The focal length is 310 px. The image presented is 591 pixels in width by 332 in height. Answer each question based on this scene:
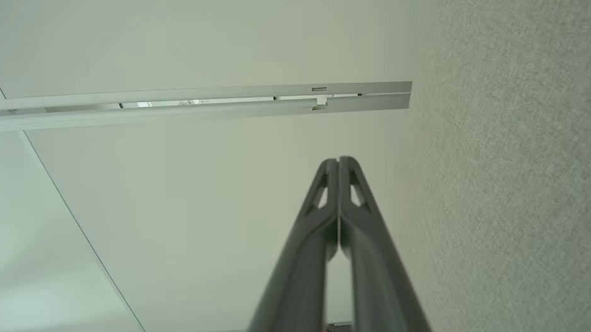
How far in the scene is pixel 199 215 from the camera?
1007mm

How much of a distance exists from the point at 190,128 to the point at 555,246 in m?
0.803

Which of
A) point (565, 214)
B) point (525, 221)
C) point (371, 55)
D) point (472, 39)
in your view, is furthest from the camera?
point (371, 55)

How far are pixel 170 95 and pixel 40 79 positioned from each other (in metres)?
0.303

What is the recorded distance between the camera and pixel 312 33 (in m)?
0.683

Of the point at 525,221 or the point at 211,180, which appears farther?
the point at 211,180

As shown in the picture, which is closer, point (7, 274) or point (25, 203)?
point (25, 203)

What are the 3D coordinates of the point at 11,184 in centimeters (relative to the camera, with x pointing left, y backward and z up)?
(79.6, -93.5, -5.2)

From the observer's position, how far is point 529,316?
0.595 ft

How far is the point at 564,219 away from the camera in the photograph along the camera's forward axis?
148mm

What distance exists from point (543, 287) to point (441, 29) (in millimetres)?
235

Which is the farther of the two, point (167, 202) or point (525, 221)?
point (167, 202)

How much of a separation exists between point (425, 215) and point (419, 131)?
9.8 cm

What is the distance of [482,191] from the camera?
221 millimetres

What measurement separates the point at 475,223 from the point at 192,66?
27.13 inches

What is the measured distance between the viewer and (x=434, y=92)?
12.07 inches

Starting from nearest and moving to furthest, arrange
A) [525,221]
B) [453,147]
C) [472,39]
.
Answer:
1. [525,221]
2. [472,39]
3. [453,147]

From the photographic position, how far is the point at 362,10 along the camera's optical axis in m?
0.647

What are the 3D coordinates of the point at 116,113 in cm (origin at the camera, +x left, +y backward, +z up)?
(44.0, -80.2, 13.1)

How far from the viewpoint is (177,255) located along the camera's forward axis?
1.107 meters

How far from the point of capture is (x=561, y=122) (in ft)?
0.476

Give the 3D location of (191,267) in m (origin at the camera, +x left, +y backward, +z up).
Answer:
(0.356, -1.146, -0.351)

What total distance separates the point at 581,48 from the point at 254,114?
716 mm
